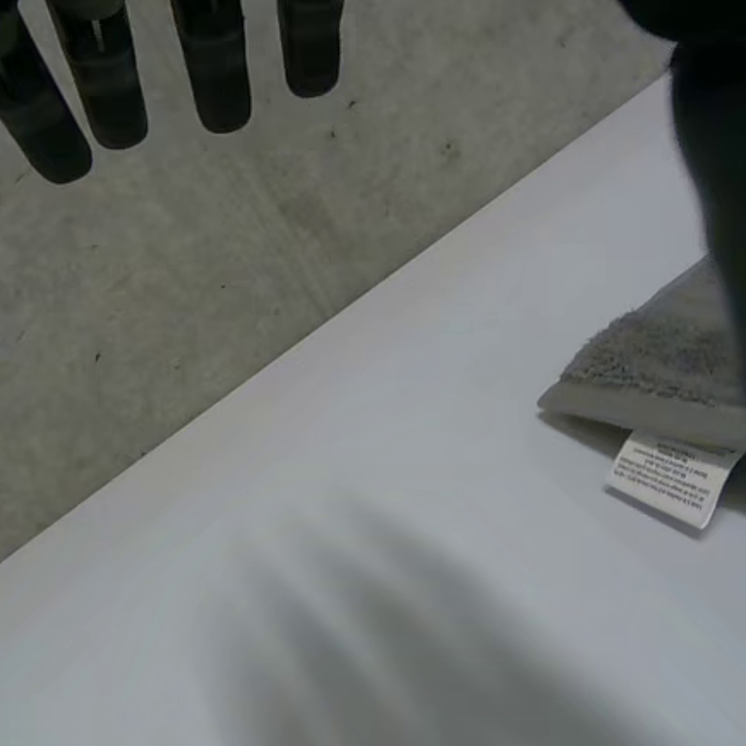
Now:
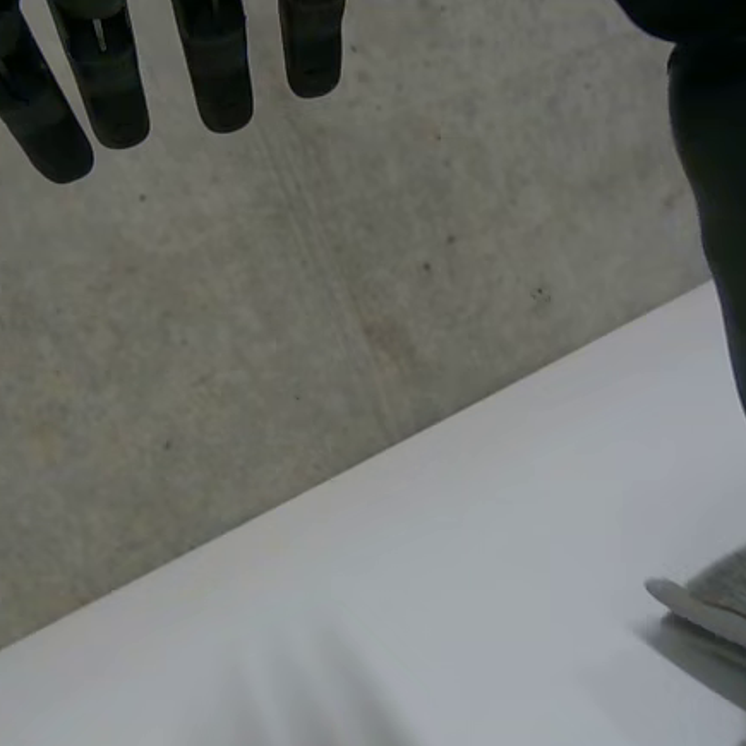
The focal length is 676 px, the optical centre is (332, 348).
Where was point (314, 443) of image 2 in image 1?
[248, 331]
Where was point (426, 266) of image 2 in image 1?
[331, 134]
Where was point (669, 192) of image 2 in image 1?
[561, 32]
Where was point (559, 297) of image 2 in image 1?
[468, 150]
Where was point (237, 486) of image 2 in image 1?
[177, 386]
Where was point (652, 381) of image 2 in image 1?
[567, 209]
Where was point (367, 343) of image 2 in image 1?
[284, 222]
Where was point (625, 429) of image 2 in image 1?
[548, 253]
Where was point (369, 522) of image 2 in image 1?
[316, 387]
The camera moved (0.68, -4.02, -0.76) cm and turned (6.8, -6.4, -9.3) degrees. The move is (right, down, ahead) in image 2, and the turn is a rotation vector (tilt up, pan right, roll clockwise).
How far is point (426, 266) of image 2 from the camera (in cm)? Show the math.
In image 1: (331, 134)
Lens distortion: small
With the camera's turn undone = (331, 134) rotated by (-6.8, 6.4, 9.3) degrees = (433, 226)
Disparity in y = 226 - 266 = -40 px
Pixels from centre = 226 - 348 = -122 px
Depth = (focal length * move down - pixels from centre * move ahead) / disparity = (676 * (-4.02) - (-122) * (-0.76)) / (-40) = (-2717.52 - 92.72) / (-40) = -2810.24 / (-40) = 70.3 cm
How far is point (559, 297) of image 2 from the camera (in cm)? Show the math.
In image 1: (468, 150)
Lens distortion: small
With the camera's turn undone = (468, 150) rotated by (-6.8, 6.4, 9.3) degrees = (568, 260)
Disparity in y = 260 - 297 = -37 px
Pixels from centre = 260 - 348 = -88 px
Depth = (focal length * move down - pixels from centre * move ahead) / disparity = (676 * (-4.02) - (-88) * (-0.76)) / (-37) = (-2717.52 - 66.88) / (-37) = -2784.4 / (-37) = 75.3 cm
